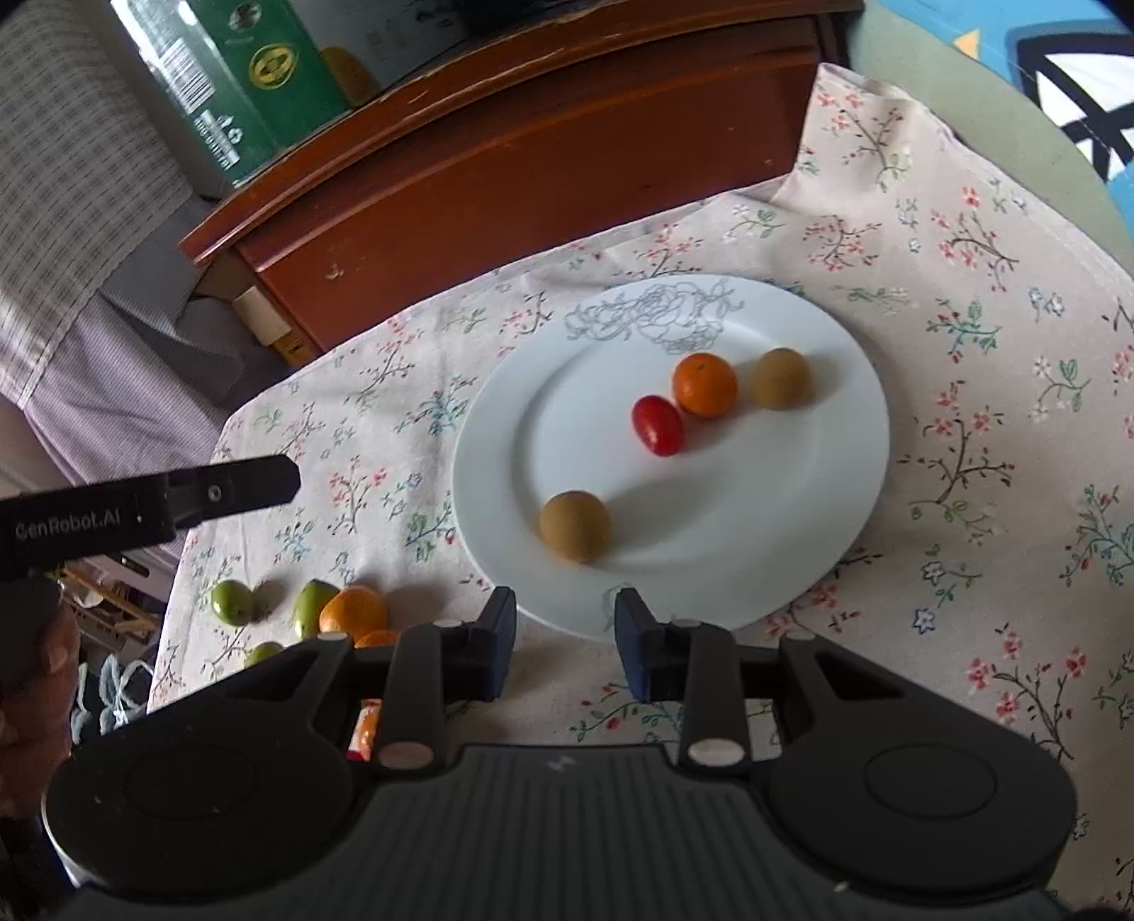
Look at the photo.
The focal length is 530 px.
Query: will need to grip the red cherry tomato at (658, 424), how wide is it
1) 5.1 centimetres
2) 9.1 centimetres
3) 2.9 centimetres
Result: 3)
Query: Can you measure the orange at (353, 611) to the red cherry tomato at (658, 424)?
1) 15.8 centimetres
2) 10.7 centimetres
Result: 1)
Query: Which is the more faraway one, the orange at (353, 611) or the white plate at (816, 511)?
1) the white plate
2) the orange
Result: 2)
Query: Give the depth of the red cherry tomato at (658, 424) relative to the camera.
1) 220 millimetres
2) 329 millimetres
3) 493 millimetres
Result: 1)
